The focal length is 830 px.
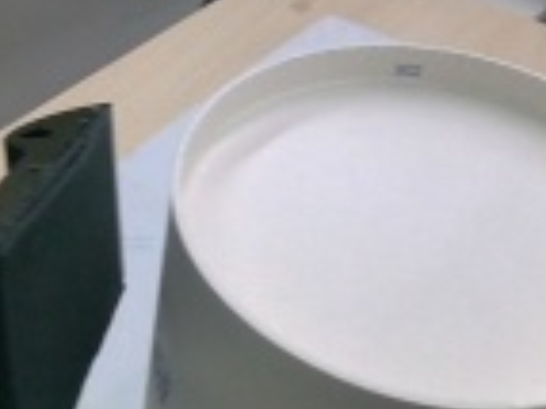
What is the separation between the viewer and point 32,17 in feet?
5.33

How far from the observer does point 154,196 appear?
0.35 m

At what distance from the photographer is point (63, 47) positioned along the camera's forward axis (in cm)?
154.8

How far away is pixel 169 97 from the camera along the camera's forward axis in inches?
16.49

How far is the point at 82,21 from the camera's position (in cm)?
162.1

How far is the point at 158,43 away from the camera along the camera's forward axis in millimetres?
465

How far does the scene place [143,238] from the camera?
1.096 feet
